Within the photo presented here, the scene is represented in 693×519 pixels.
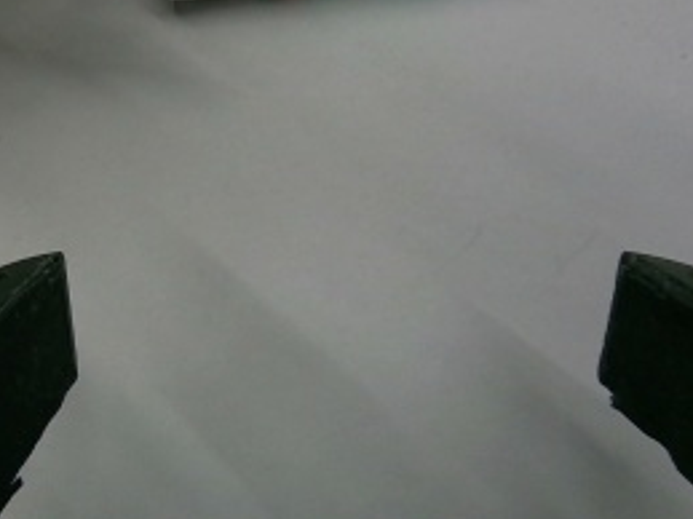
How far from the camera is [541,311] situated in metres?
0.128

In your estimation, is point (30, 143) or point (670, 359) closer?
point (670, 359)

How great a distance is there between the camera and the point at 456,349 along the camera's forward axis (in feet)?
0.405

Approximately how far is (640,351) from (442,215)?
0.060 meters

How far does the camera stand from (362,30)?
162 millimetres

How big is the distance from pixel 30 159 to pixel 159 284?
5.1 centimetres

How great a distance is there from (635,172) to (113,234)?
12.4 centimetres

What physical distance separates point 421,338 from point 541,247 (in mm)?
35

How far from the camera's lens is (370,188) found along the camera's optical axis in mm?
139

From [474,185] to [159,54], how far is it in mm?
92

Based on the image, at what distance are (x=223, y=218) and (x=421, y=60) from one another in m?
0.070

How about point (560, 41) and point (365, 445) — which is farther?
point (560, 41)

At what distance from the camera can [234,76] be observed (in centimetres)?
15.3

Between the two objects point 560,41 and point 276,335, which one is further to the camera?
point 560,41

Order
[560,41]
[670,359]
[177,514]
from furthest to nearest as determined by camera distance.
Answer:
[560,41]
[177,514]
[670,359]

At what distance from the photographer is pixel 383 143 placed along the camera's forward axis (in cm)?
14.5

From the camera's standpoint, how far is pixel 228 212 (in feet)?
0.441

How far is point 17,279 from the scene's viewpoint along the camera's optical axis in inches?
2.88

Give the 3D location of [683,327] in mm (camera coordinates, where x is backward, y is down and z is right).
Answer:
(-77, 8, 41)

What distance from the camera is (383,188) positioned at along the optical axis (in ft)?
0.458

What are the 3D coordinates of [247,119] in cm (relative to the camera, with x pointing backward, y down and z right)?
(-14.7, -3.6, -2.6)

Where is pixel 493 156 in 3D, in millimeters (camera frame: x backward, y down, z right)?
(-145, -25, 35)

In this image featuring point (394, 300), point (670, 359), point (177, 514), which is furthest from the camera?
point (394, 300)
